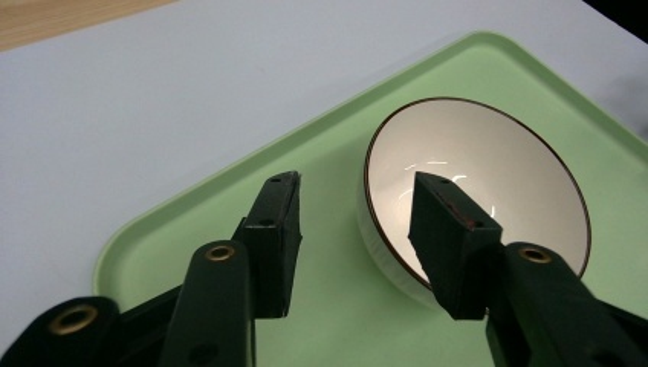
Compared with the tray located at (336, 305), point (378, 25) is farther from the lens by 126 millimetres.
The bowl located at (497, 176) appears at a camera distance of 200 millimetres.
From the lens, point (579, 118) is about 290 millimetres away.
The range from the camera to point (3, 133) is 206 millimetres.
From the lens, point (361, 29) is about 308 millimetres away.
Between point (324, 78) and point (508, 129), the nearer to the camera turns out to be point (508, 129).
